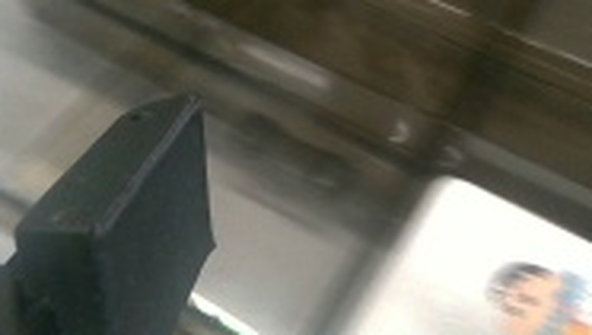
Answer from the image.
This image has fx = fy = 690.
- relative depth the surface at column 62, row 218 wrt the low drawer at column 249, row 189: -14.3 cm
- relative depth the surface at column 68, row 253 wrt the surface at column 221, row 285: -13.1 cm
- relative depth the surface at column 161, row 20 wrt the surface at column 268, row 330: 5.5 cm
